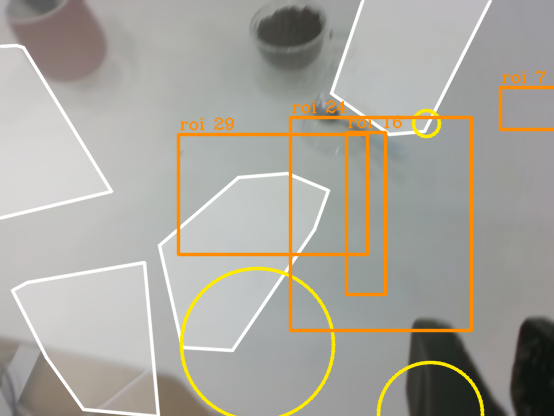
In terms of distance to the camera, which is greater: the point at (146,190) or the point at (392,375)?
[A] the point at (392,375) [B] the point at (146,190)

B

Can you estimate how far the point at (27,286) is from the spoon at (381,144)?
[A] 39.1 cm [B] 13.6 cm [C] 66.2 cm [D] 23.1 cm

A

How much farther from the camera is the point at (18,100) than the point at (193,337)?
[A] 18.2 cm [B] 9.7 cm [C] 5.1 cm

A

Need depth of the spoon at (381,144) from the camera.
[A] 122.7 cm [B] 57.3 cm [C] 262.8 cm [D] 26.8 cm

B

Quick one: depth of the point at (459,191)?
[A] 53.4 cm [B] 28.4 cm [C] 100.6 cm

A

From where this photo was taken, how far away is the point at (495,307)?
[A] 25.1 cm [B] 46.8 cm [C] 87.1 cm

B

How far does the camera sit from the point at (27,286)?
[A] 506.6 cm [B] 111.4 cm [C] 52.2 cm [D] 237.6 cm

C

